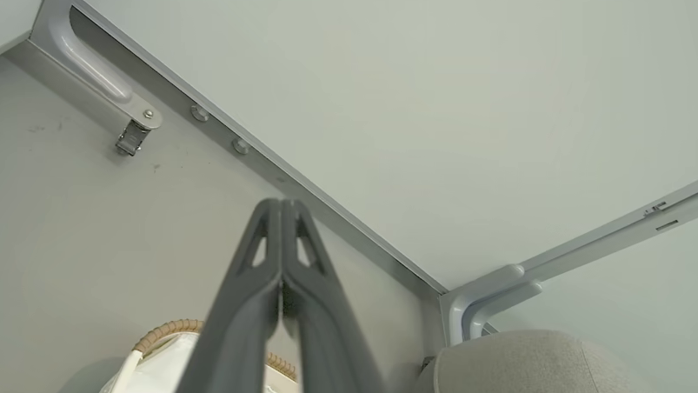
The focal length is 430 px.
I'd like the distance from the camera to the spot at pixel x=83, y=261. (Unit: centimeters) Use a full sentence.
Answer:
The spot at pixel x=83, y=261 appears at a camera distance of 47.5 centimeters.
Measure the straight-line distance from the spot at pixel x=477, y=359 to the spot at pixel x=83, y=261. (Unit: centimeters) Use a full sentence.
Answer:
Between the spot at pixel x=477, y=359 and the spot at pixel x=83, y=261, the distance is 58.2 centimeters.
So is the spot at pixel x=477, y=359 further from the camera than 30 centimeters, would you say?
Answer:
yes
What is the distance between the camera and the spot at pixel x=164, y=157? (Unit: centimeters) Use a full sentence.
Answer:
Along the camera's viewing axis, the spot at pixel x=164, y=157 is 66.0 centimeters out.
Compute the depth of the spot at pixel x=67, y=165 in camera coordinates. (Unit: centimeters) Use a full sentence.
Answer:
The range from the camera to the spot at pixel x=67, y=165 is 52.0 centimeters.
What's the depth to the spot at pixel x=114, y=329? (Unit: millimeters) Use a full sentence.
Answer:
Seen from the camera, the spot at pixel x=114, y=329 lies at a depth of 467 millimeters.
